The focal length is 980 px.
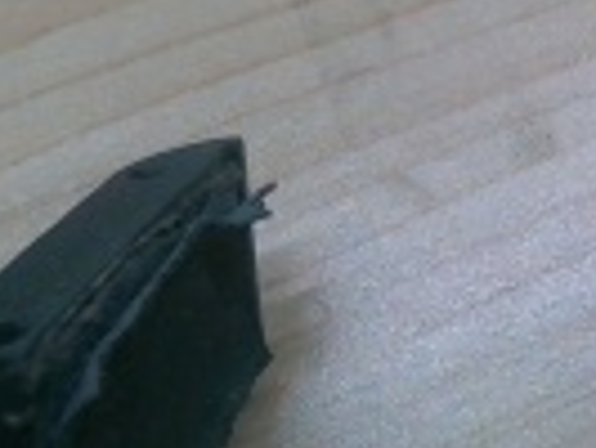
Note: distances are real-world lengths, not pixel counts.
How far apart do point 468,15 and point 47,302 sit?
72 mm

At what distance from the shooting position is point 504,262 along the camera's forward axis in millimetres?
114

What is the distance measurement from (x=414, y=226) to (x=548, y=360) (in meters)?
0.022

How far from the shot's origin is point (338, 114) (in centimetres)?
12.2

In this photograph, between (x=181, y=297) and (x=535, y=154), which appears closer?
(x=181, y=297)

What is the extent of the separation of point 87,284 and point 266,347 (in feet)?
0.139

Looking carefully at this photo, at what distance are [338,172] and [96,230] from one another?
4.4cm

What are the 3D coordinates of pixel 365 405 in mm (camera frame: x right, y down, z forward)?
(8, 20, 111)

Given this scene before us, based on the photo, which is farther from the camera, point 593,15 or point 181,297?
point 593,15

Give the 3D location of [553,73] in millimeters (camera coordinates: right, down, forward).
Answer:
(32, -19, 120)

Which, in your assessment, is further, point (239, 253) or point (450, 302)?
point (450, 302)

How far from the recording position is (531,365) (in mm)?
109

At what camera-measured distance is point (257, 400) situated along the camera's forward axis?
11.2 cm

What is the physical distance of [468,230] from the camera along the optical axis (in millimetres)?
115

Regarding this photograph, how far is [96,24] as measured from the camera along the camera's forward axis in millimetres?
130

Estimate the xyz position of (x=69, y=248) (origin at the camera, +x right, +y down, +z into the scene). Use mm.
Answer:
(-16, 2, 79)

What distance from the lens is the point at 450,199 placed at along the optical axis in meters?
0.117

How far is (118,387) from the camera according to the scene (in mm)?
75

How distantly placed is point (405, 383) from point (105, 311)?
0.046m

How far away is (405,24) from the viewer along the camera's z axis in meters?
0.125

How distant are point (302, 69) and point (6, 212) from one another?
0.122 feet
